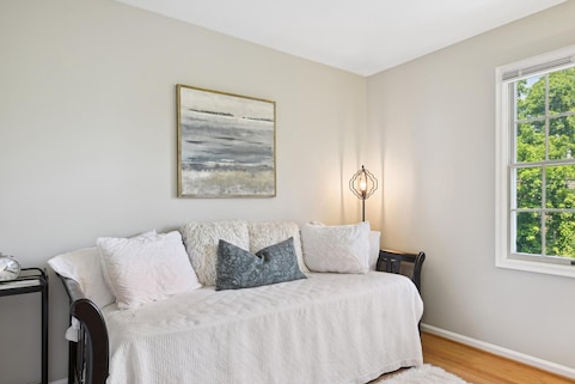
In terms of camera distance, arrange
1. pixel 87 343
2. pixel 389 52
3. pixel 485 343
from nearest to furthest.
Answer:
pixel 87 343 → pixel 485 343 → pixel 389 52

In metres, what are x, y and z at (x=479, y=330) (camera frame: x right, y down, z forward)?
(1.61, 1.16, 2.98)

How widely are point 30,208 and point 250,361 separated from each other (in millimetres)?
1659

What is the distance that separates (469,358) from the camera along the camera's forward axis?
2.79 metres

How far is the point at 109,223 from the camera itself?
269 centimetres

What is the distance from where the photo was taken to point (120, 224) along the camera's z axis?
107 inches

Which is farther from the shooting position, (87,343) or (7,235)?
(7,235)

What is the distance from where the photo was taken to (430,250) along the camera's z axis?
133 inches

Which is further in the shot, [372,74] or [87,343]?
[372,74]

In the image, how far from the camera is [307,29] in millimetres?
3130

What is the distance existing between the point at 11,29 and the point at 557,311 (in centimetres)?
401

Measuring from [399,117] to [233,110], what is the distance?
5.41 ft

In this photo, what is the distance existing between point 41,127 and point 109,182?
1.64 ft

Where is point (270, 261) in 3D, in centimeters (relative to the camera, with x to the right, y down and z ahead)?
(-11, 50, 269)

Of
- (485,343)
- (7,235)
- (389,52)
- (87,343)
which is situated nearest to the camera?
(87,343)

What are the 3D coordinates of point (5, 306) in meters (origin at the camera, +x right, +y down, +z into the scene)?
(-1.68, 0.69, 2.39)

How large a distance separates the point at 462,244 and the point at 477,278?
30 centimetres

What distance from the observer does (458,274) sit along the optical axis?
315 cm

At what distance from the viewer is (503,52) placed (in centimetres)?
288

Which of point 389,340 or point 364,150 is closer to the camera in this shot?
point 389,340

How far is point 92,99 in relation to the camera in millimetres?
2671

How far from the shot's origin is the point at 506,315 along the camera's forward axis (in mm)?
2789

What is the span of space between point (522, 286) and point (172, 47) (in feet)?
10.6
